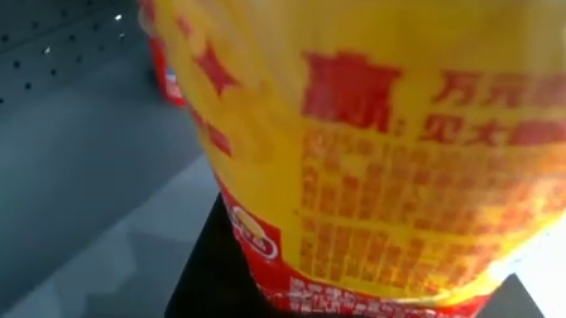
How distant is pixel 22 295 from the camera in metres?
0.236

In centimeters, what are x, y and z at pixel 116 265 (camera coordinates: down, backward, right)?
(6.3, -25.3, -9.8)

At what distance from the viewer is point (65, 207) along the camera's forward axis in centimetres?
27.2

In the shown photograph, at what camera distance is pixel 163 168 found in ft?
0.990

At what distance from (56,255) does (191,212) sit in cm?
8.2

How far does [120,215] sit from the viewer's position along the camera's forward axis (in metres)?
0.274

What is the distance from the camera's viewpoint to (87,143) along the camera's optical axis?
0.308 meters

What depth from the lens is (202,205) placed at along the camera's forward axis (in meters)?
0.289

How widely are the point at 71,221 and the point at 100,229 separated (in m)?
0.019

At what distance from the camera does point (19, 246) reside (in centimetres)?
25.4

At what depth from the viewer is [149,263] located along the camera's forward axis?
0.842 feet

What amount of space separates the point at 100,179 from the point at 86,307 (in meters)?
0.087

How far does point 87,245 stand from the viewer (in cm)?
25.8

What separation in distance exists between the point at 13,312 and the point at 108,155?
0.370ft

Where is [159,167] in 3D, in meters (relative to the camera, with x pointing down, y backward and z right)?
(0.006, -0.302, -0.088)

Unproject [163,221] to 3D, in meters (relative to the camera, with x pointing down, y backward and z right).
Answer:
(0.040, -0.276, -0.077)
